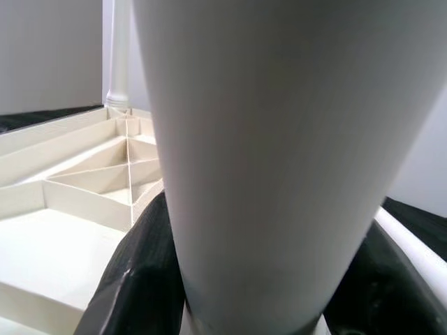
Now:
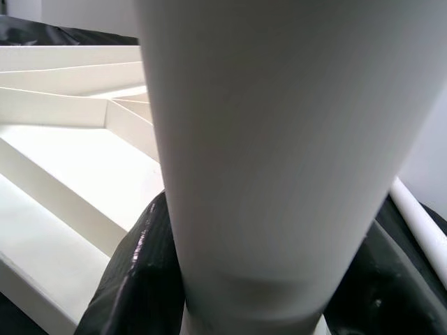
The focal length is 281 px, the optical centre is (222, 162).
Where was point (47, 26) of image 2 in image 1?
out of view
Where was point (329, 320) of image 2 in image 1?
on the gripper
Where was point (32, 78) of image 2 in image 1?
out of view
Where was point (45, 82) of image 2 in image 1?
out of view
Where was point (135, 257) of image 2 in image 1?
on the gripper
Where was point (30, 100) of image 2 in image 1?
out of view
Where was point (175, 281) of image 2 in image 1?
on the gripper
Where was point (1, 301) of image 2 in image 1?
out of view
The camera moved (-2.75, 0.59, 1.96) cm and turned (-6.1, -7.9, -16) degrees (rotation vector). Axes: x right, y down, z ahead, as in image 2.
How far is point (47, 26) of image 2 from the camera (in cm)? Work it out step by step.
In image 1: out of view, so can't triangulate
Depth ≈ 49.2 cm
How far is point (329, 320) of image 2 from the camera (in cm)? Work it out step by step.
In image 1: it moves with the camera, so can't triangulate
Depth ≈ 6.3 cm
